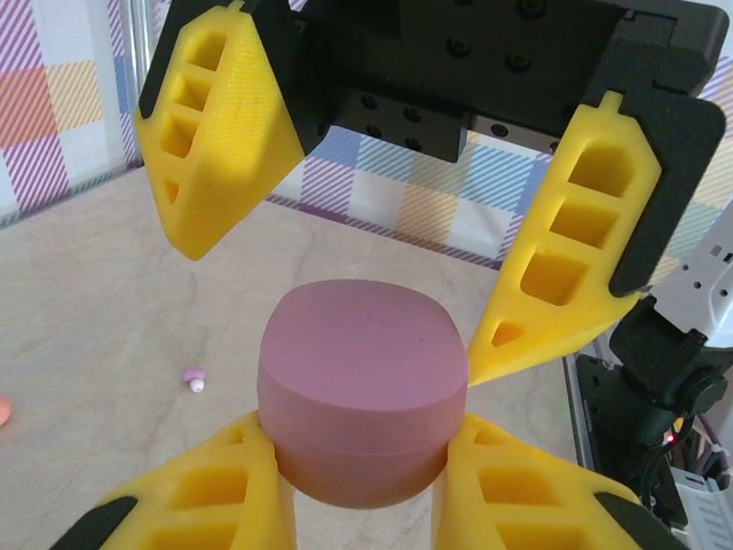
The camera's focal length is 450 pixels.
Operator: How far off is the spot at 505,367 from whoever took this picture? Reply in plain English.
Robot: About 9.3 centimetres.
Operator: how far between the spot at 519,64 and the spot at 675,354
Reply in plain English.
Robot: About 35.2 centimetres apart.
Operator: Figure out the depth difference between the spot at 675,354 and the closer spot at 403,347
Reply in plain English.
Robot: The spot at 675,354 sits 28.8 centimetres further back.
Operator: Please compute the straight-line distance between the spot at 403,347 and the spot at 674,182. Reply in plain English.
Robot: The distance is about 6.0 centimetres.
